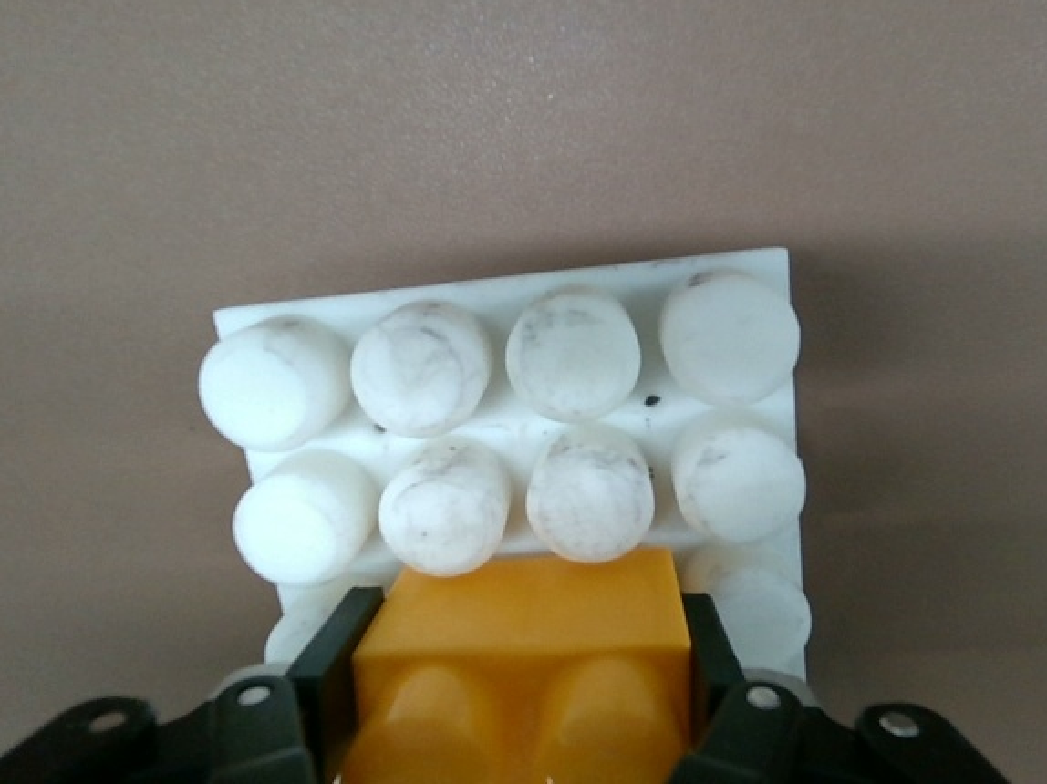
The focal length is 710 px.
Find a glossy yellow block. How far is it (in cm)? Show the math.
Pixel: (526, 659)
Edges: (352, 666), (692, 666)
Apparent size = 692 − 352 = 340 px
Physical size ≈ 5.8 cm
Distance from the camera = focal length × physical size ÷ apparent size = 710 × 5.8 ÷ 340 = 12.1 cm
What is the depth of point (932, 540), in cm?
17.1
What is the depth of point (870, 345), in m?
0.160
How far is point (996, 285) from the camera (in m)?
0.156
